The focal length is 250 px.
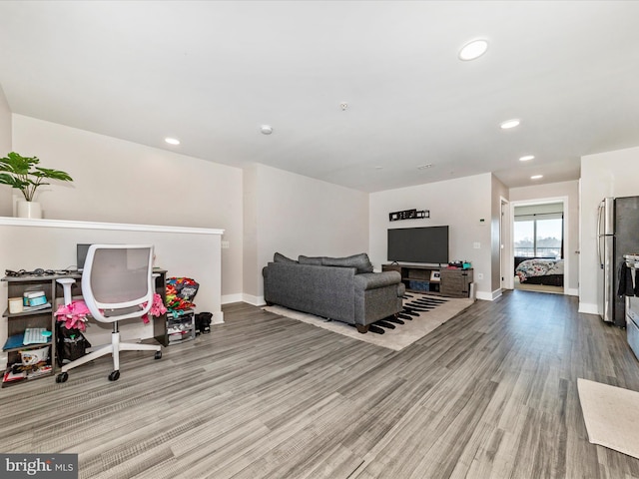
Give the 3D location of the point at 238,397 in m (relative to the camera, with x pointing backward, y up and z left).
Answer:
(-1.80, -1.12, 0.58)

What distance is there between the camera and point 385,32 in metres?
1.74

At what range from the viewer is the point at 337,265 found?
3.45 metres

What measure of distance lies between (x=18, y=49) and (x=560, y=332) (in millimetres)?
5972

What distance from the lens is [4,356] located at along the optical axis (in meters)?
2.15

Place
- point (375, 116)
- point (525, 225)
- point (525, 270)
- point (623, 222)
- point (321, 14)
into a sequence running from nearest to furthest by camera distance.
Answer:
point (321, 14), point (375, 116), point (623, 222), point (525, 270), point (525, 225)

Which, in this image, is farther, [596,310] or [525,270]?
[525,270]

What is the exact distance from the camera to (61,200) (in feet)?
10.7

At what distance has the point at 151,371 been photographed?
216 cm

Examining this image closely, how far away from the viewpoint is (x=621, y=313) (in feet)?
11.0

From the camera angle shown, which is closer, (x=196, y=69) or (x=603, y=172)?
(x=196, y=69)

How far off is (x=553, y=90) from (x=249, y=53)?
108 inches

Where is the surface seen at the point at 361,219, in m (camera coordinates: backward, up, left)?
(-7.04, 0.57, -1.17)

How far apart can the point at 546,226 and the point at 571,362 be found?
877 cm

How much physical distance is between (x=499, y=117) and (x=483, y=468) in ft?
10.7

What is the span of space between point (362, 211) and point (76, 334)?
6.09 m

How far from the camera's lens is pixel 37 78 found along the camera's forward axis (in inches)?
89.9

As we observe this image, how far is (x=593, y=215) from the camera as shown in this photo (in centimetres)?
400

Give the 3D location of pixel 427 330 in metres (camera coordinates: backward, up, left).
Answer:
(-3.16, -1.13, -1.35)

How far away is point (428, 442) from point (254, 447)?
0.95 meters

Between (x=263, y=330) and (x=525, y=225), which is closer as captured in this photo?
(x=263, y=330)

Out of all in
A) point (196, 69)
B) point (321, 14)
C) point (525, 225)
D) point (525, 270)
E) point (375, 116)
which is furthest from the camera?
point (525, 225)

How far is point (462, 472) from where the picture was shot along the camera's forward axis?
1.21 m
